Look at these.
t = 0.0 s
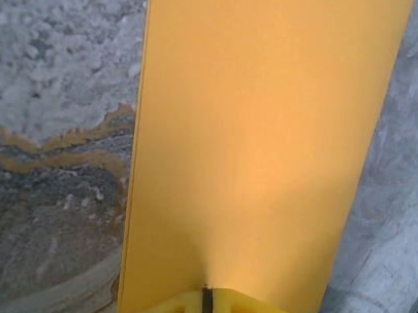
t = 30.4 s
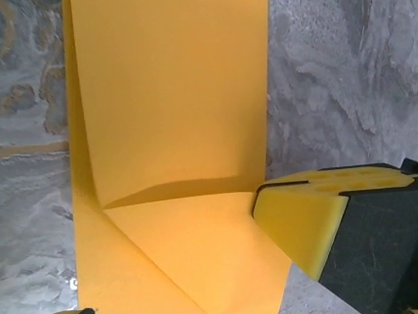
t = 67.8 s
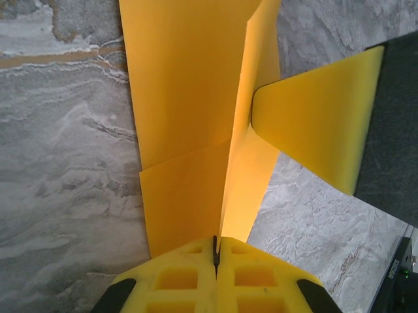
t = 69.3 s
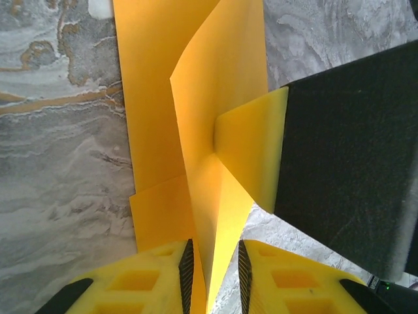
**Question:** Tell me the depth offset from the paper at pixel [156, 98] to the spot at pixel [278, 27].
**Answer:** 6.1 cm.

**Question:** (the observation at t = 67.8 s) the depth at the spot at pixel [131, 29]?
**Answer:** 8.0 cm.

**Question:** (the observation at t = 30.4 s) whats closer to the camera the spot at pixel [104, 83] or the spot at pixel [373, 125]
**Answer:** The spot at pixel [104, 83].

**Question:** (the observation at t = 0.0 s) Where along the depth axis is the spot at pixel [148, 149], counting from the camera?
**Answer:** 6.6 cm.

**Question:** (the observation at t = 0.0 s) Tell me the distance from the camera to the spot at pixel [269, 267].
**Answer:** 11.6 cm.

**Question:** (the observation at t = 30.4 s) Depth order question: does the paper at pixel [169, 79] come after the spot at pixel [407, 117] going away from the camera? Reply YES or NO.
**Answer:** NO.

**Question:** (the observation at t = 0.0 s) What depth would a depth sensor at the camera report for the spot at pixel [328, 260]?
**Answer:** 15.8 cm.

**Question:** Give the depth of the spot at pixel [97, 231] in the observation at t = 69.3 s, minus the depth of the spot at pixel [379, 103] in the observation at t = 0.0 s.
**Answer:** -5.8 cm.

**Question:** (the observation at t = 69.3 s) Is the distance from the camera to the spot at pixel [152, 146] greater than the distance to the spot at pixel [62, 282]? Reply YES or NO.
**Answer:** YES.

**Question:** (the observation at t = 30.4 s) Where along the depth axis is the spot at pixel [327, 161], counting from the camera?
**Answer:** 23.3 cm.

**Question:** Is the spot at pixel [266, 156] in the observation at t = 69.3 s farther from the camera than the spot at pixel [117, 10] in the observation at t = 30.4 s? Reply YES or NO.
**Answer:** NO.

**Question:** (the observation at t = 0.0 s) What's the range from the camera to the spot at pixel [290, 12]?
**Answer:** 8.4 cm.

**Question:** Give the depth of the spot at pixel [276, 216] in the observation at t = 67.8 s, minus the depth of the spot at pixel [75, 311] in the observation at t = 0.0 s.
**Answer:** 7.9 cm.

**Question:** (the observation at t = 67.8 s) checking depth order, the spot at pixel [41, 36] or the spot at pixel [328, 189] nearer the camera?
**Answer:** The spot at pixel [41, 36].

